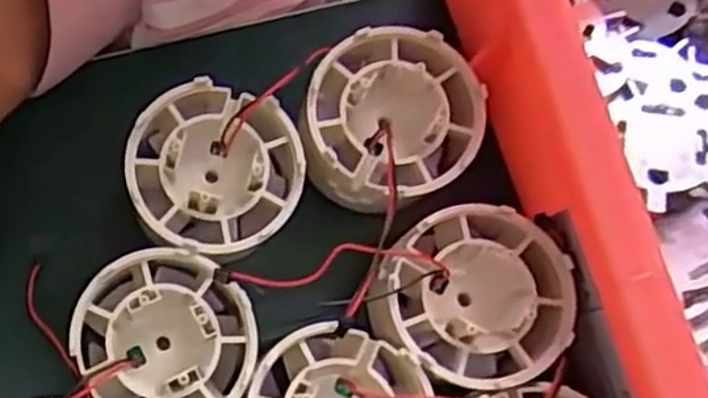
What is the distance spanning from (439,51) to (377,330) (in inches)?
3.42

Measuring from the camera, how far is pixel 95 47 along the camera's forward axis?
27.3cm

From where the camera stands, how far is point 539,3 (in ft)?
0.74

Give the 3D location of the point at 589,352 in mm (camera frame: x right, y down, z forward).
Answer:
(66, 46, 267)

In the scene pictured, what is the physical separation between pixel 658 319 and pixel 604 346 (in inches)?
1.83

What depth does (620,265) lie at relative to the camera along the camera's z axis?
8.44 inches

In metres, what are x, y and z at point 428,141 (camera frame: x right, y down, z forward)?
(0.020, -0.017, 0.259)

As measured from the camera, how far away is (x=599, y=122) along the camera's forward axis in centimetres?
22.2

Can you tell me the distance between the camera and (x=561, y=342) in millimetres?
249

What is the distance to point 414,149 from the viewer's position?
25.9 cm

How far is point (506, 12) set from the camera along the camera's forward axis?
23.7 centimetres

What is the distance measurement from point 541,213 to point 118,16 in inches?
5.78

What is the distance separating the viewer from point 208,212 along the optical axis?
9.45 inches

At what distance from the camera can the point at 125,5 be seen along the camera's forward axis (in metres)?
0.27

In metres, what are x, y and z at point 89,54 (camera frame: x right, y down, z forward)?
(-0.091, -0.050, 0.272)
